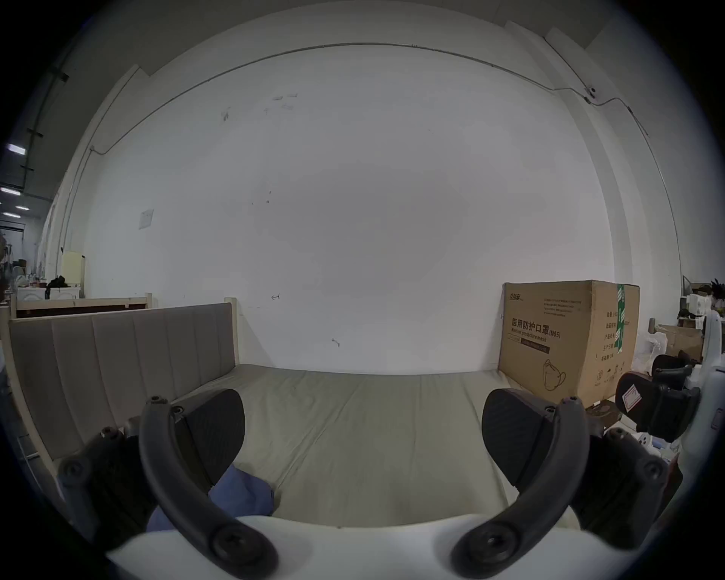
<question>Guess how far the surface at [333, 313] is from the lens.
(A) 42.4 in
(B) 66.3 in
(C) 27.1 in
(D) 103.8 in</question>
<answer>A</answer>
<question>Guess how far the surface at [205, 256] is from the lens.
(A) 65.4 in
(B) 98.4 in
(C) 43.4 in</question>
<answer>C</answer>
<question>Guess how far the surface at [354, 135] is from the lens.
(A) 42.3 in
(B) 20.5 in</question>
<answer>A</answer>
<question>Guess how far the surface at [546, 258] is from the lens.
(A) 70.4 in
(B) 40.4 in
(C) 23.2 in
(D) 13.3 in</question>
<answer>B</answer>
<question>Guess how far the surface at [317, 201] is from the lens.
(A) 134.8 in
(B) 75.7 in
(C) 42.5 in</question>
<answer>C</answer>
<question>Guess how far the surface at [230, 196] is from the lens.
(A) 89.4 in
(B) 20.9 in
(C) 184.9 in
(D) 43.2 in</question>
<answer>D</answer>
